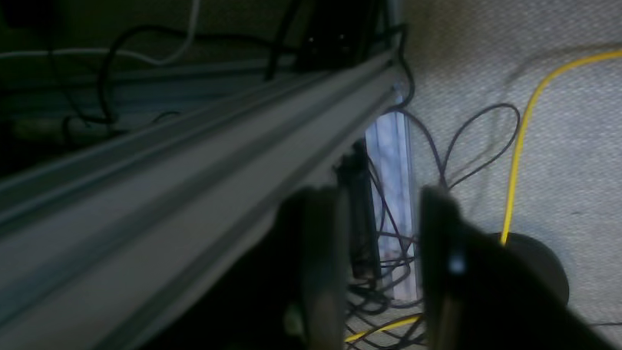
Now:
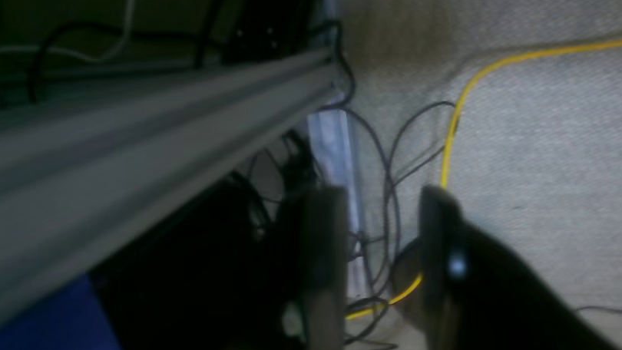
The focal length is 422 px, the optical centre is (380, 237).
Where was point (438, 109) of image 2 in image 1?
[496, 111]
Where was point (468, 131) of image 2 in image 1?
[528, 134]
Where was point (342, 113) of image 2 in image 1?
[399, 115]
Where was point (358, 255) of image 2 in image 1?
[413, 258]
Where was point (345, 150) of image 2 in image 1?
[401, 153]
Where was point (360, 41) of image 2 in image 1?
[420, 42]
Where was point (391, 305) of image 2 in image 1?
hidden
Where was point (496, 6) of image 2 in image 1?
[565, 4]
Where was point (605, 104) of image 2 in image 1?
out of view
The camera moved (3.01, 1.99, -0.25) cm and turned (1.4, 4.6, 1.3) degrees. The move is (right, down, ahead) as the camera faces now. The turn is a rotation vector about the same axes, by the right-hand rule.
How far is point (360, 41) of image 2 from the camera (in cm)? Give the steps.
Match in image 1: (420, 42)
Lens distortion: small
Corrected for the turn = (420, 42) rotated by (-1.4, -4.6, -1.3) degrees = (382, 55)
Disparity in x = 382 − 360 = 22 px
Pixels from centre = 382 − 380 = 2 px
Depth = (focal length × move right − pixels from centre × move ahead) / disparity = (422 × 3.01 − 2 × (-0.25)) / 22 = (1270.22 − (-0.5)) / 22 = 1270.72 / 22 = 57.8 cm
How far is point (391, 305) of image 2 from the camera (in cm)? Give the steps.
Match in image 1: hidden, so can't triangulate
Depth ≈ 78.5 cm
